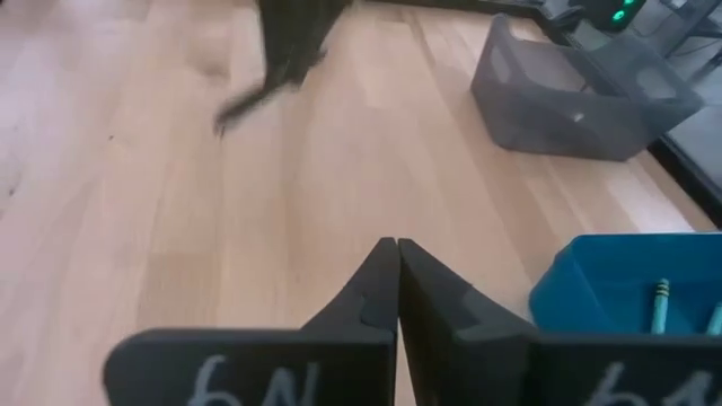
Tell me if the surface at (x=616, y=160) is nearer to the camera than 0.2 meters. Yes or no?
No.
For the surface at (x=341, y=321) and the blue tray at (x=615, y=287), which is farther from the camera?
blue tray at (x=615, y=287)
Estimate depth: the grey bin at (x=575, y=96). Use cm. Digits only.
33.4
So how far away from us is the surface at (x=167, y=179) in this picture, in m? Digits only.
0.288
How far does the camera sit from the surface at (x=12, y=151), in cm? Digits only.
27.8
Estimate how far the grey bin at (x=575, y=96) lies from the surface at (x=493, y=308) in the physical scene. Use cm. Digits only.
33.9
